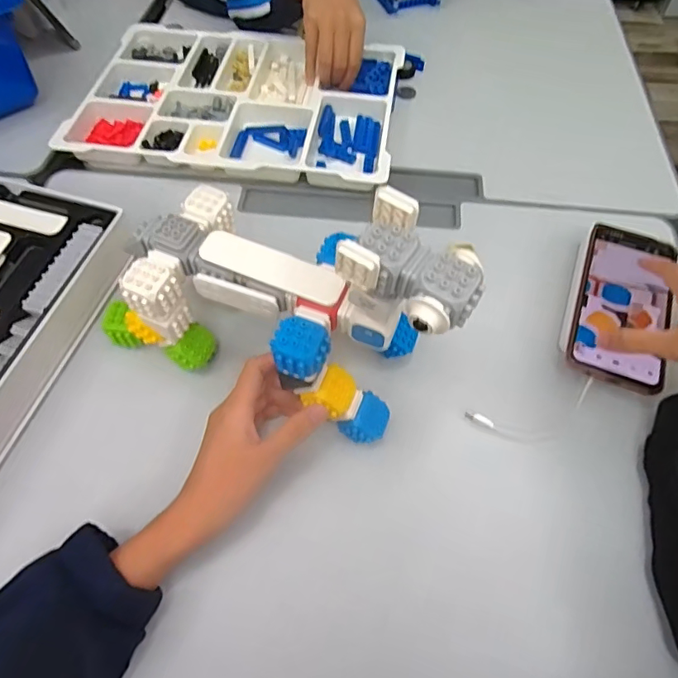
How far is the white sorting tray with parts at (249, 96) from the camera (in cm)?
64.6
